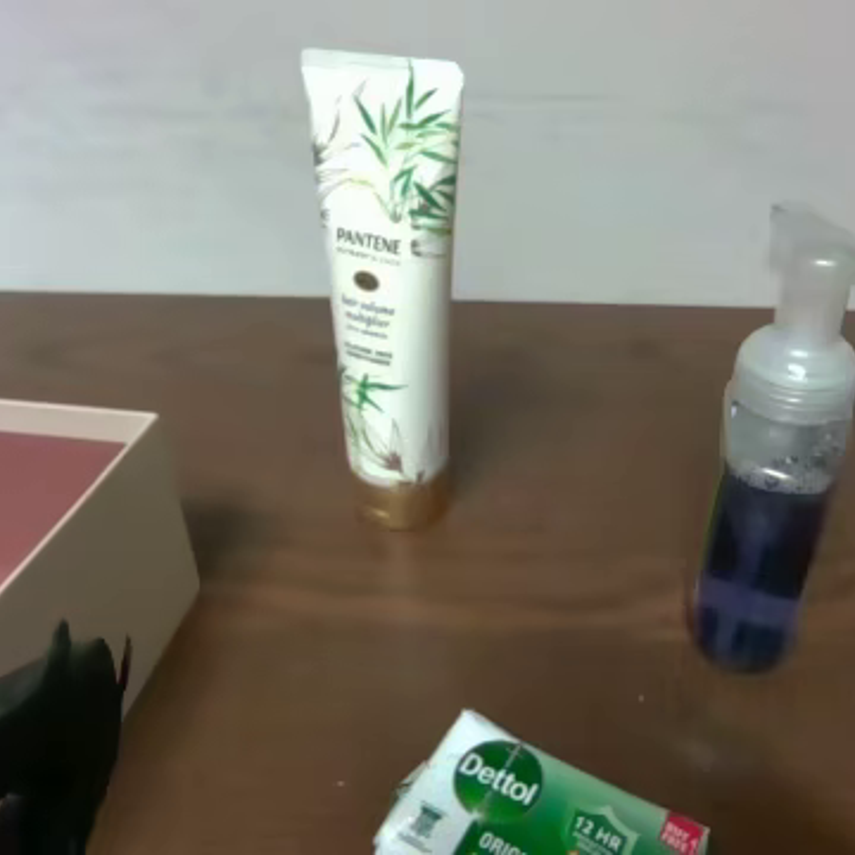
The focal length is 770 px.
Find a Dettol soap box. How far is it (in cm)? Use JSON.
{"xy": [540, 803], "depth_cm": 22.6}
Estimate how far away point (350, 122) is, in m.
0.299
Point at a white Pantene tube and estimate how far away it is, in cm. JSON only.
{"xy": [385, 283], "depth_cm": 31.7}
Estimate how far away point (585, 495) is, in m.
0.403
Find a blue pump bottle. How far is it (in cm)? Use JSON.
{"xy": [777, 464], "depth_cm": 25.8}
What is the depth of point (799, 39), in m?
0.502
